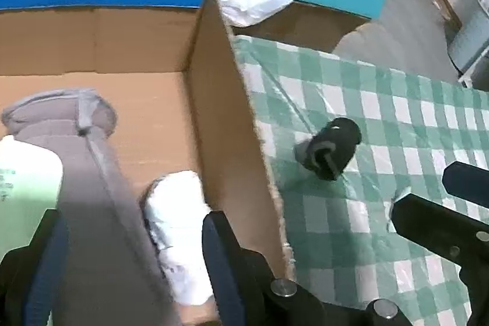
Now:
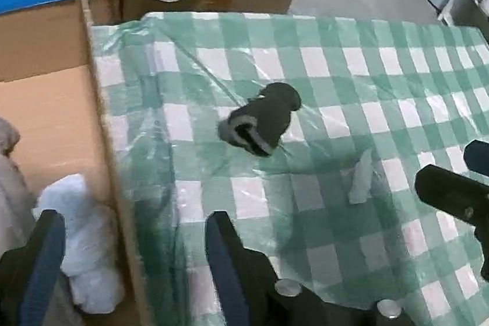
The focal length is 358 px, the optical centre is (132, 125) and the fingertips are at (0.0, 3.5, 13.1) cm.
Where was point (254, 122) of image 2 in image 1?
[333, 149]
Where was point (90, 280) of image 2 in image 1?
[189, 273]
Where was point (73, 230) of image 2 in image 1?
[180, 224]
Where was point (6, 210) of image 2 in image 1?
[113, 198]
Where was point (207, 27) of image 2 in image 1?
[289, 58]
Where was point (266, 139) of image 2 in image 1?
[337, 166]
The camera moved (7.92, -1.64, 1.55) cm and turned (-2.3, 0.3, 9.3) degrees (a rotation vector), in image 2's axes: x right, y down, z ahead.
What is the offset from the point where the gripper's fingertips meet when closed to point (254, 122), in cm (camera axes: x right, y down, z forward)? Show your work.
Match in image 1: (333, 149)
Lens distortion: too large to triangulate
Depth ≈ 25.6 cm
Right of the camera ≈ 9.1 cm
Down from the camera ≈ -0.2 cm
From the fingertips = (right, down, depth) - fingertips = (9.1, -0.2, 25.6) - (0.0, 3.5, 13.1) = (9.1, -3.7, 12.5) cm
If I closed now, would that point be between the fingertips? no
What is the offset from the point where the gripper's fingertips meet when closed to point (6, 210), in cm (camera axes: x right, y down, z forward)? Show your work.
Match in image 1: (113, 198)
Lens distortion: too large to triangulate
Depth ≈ 23.0 cm
Right of the camera ≈ -8.7 cm
Down from the camera ≈ 5.8 cm
From the fingertips = (right, down, depth) - fingertips = (-8.7, 5.8, 23.0) - (0.0, 3.5, 13.1) = (-8.7, 2.3, 9.9) cm
If I closed now, would that point be between the fingertips? no
